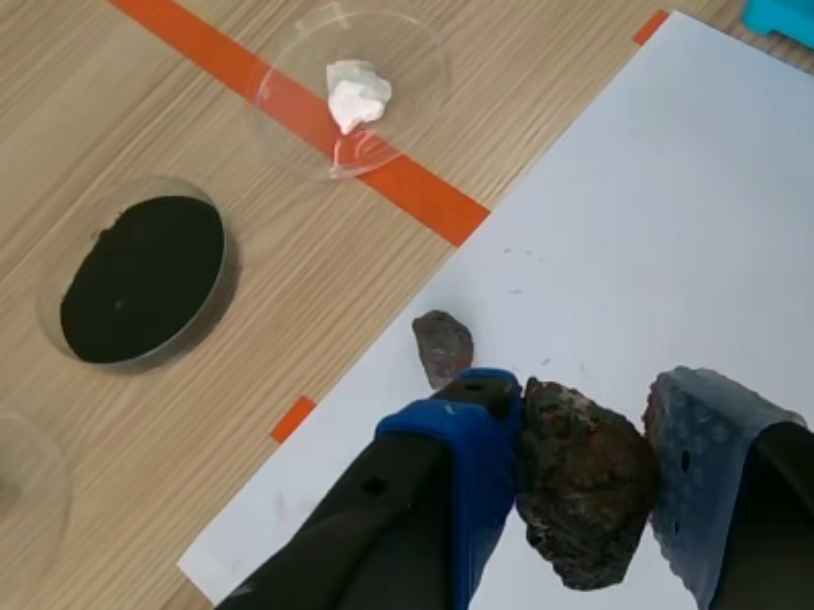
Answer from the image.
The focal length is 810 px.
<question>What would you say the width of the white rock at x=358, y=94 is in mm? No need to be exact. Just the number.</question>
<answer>25</answer>
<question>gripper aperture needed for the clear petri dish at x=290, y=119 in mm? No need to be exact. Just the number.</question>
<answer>90</answer>
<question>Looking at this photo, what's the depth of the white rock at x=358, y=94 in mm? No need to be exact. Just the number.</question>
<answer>335</answer>
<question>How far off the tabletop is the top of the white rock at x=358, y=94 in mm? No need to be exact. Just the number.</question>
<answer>17</answer>
